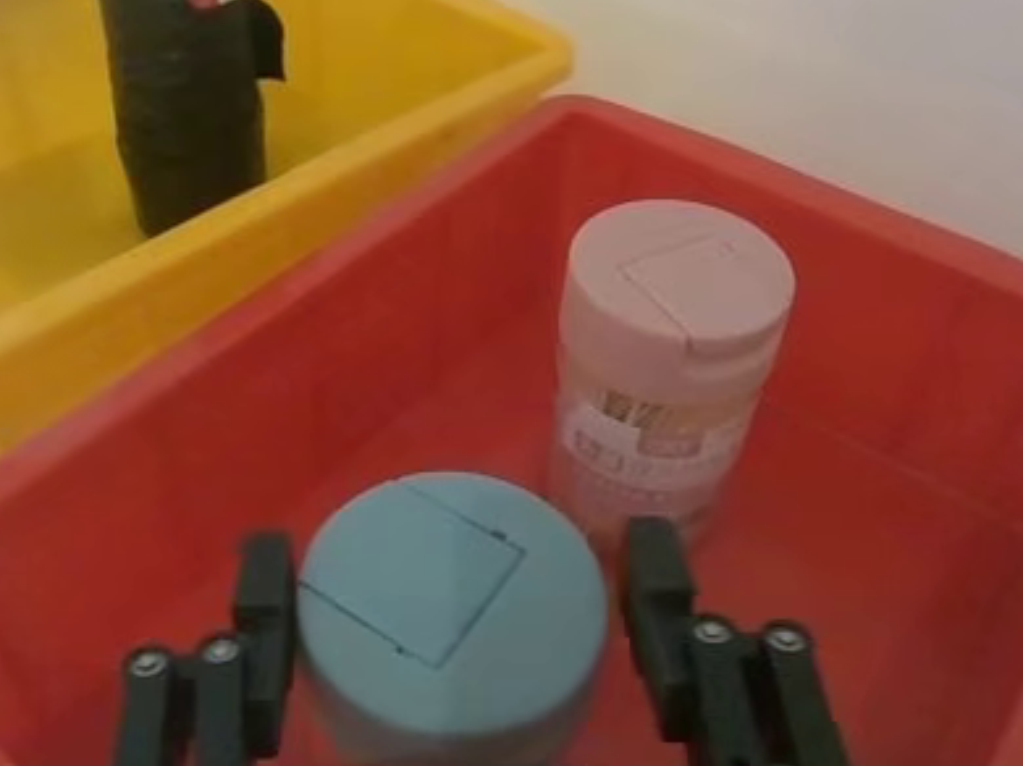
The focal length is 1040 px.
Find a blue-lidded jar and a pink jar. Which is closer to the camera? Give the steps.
Blue-lidded jar: at (452, 620), depth ≈ 16.0 cm
Pink jar: at (670, 358), depth ≈ 21.6 cm
Comparison: 16.0 < 21.6
Closer: blue-lidded jar
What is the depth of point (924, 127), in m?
0.33
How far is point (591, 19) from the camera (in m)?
0.41
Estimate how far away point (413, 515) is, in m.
0.17
